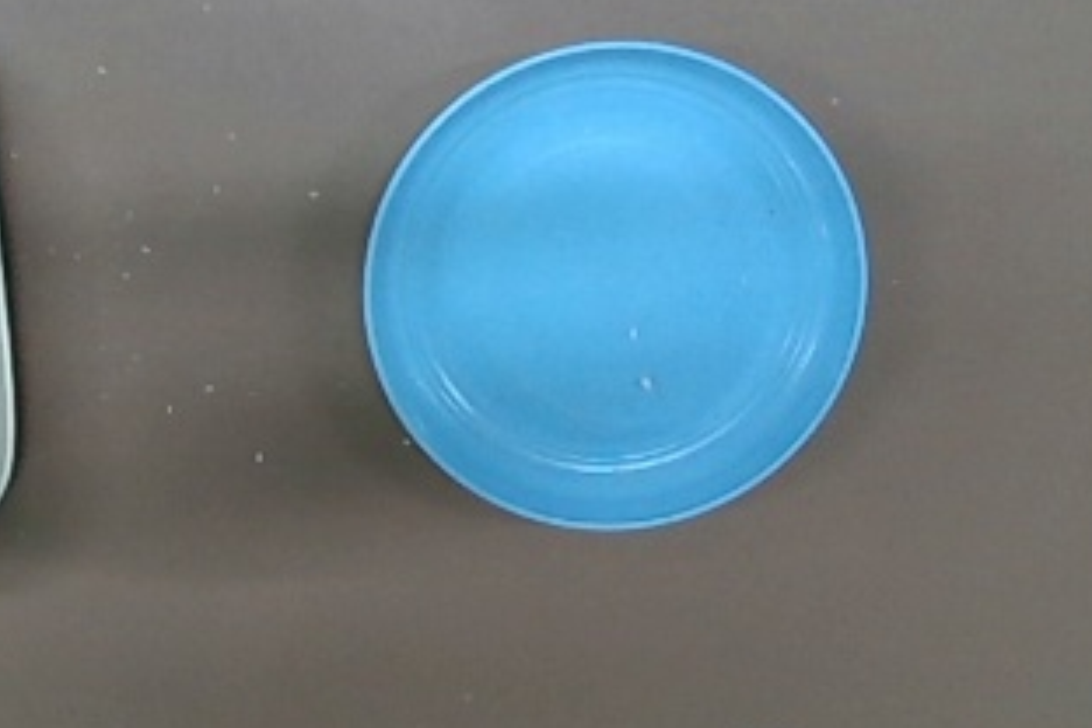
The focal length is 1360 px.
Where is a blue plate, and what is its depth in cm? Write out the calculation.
Location: (614, 281)
Endpoints: (365, 285), (866, 285)
Span in pixels = 866 - 365 = 501 px
True span ≈ 19.8 cm
Depth = focal length · true span / span in pixels = 1360 · 19.8 / 501 = 53.7 cm
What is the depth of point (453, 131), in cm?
52.7
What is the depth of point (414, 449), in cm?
57.5
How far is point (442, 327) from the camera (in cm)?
55.2
